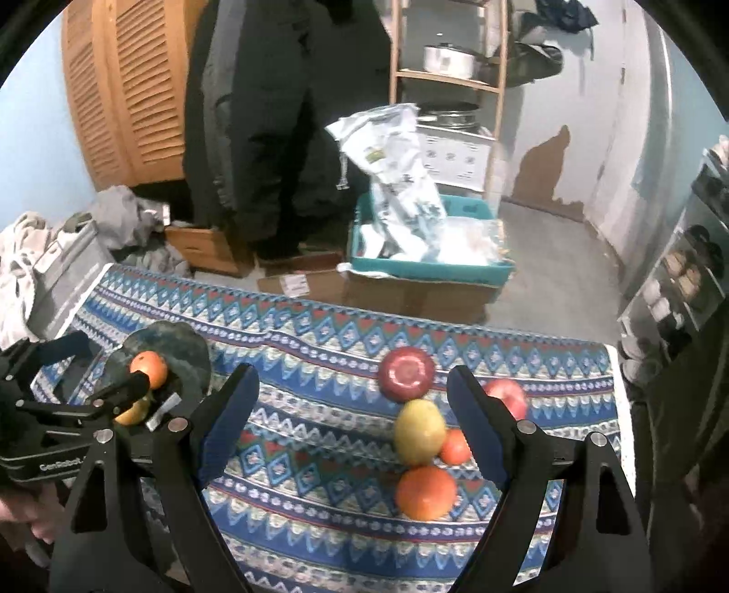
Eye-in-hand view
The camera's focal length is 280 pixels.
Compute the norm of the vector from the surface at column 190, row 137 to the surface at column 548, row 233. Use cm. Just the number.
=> 165.5
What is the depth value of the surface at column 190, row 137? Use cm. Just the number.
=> 54.5
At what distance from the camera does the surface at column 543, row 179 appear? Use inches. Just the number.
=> 50.7
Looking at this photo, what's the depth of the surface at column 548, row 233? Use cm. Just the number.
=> 125.6
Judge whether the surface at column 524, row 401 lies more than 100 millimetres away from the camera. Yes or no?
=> yes
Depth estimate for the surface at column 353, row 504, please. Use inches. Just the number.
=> 10.1
